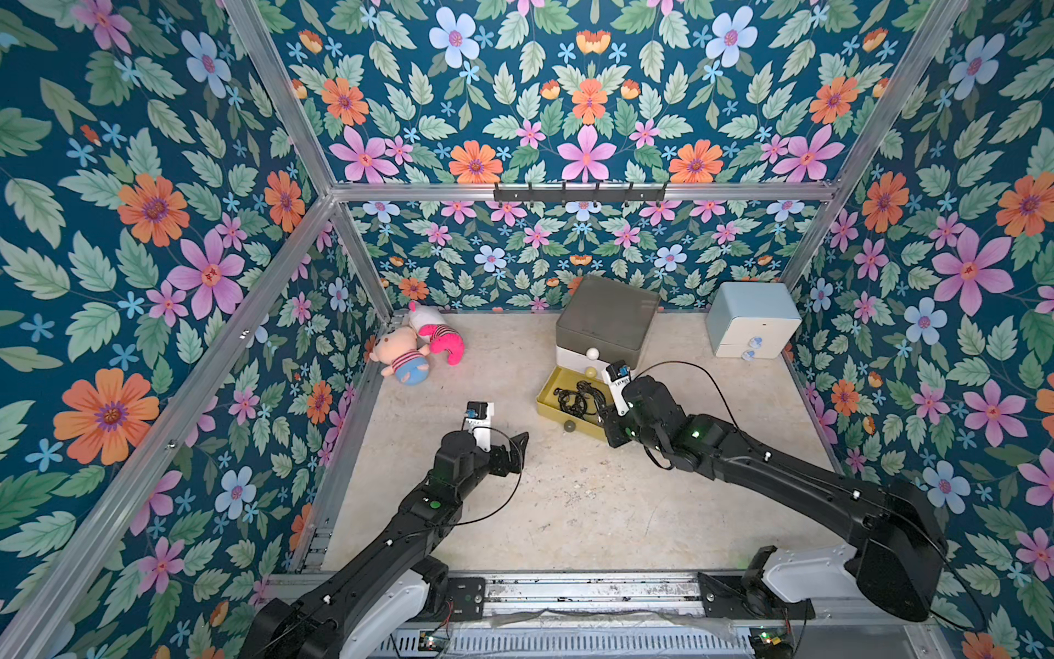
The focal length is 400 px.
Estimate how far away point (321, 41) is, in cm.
73.4
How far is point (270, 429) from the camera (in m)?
0.798
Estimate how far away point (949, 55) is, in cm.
70.2
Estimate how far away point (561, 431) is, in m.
0.970
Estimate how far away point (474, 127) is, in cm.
84.5
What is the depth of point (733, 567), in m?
0.788
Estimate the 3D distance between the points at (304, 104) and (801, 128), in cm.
103.5
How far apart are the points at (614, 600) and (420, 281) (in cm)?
94.2
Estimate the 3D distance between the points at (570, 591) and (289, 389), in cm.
70.9
